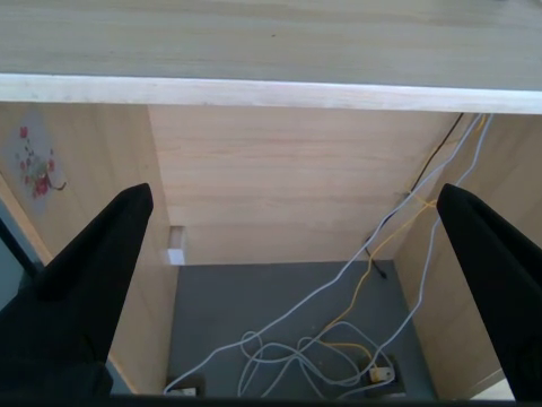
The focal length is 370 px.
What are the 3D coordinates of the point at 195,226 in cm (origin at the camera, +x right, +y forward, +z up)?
(-23.9, 119.0, -7.8)

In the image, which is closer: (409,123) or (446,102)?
(446,102)

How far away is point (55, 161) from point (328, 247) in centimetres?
104.2

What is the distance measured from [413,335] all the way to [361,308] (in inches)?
7.53

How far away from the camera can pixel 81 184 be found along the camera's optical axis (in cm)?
49.7

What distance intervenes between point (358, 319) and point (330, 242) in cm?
27.9

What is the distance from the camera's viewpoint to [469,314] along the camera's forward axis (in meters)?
1.000

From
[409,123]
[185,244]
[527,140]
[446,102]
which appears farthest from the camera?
[185,244]

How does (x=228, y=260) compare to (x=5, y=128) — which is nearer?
(x=5, y=128)

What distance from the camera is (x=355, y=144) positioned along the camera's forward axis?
1.006 meters

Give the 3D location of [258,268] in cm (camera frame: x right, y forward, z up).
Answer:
(-4.6, 136.5, -24.3)

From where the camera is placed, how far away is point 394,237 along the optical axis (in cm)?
133.0

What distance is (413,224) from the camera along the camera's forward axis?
1272 millimetres

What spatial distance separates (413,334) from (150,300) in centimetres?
88.0

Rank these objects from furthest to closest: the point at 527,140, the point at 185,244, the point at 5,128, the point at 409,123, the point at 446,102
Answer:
the point at 185,244
the point at 409,123
the point at 527,140
the point at 5,128
the point at 446,102

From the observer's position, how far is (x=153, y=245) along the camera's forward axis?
0.955 metres

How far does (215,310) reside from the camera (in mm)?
1255

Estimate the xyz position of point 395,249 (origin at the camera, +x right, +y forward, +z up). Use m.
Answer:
(0.466, 1.384, -0.174)

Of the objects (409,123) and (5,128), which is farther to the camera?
(409,123)

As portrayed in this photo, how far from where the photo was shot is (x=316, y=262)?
1395 millimetres

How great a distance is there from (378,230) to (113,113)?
0.949 m

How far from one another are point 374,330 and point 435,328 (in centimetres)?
19.5

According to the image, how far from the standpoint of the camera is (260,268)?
136.6 centimetres
